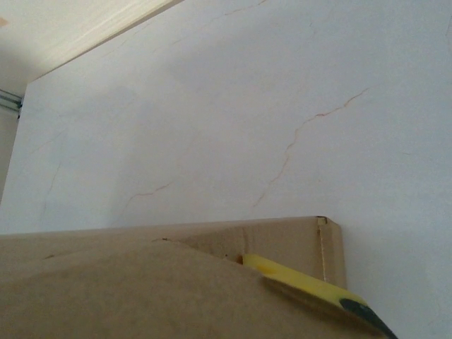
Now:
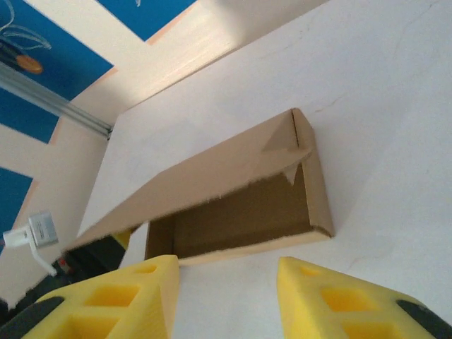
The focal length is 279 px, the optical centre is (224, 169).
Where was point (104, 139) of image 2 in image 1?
[14, 115]
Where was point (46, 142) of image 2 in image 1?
out of view
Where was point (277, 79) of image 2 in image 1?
[252, 54]
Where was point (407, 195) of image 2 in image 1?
out of view
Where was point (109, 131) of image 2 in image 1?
[19, 104]
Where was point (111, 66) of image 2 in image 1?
out of view
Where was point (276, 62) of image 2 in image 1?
[248, 25]
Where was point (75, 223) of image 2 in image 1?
out of view
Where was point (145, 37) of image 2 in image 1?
out of view
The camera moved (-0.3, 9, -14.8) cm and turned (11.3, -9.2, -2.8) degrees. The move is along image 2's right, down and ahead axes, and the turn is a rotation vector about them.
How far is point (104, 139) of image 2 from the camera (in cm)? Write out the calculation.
In image 1: (14, 115)
Lens distortion: small
With the camera's turn undone = (14, 115) rotated by (-11.3, 9.2, 2.8) degrees = (82, 165)
Parallax in y = 165 - 139 = 26 px
Pixels from centre = 165 - 169 = -4 px
Depth = (focal length × move down - pixels from centre × move ahead) / parallax = (279 × 9 - (-4) × (-14.8)) / 26 = (2511 - 59.2) / 26 = 2451.8 / 26 = 94.3 cm
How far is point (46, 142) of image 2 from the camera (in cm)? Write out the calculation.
In image 1: out of view, so can't triangulate
Depth ≈ 79.9 cm
